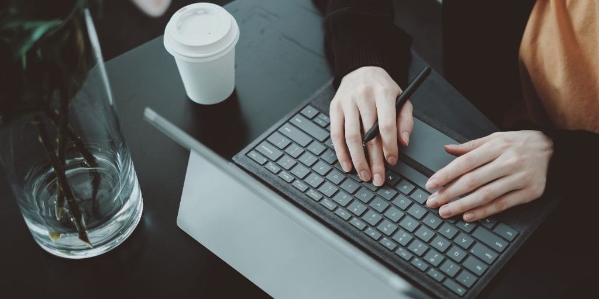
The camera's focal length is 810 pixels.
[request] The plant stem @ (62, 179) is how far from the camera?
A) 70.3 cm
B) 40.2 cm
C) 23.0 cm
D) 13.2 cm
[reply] A
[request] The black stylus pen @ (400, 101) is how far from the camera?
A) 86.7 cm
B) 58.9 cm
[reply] A
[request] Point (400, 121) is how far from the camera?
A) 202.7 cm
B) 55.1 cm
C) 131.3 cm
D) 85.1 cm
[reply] D
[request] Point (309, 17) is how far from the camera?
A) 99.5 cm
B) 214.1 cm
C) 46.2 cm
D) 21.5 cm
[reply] A
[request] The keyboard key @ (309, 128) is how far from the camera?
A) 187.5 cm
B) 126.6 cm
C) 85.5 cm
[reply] C
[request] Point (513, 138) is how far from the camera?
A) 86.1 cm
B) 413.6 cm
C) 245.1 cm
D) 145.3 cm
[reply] A
